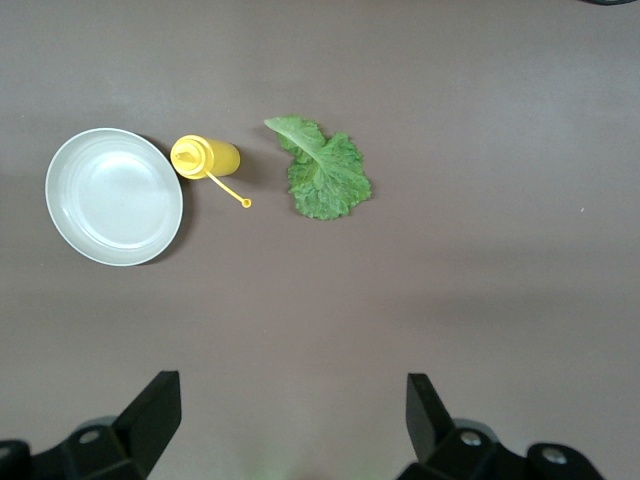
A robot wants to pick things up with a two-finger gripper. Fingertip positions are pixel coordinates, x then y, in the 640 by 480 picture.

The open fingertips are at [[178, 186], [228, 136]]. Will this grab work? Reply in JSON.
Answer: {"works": true}

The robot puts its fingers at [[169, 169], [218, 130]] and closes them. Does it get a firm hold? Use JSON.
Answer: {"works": true}

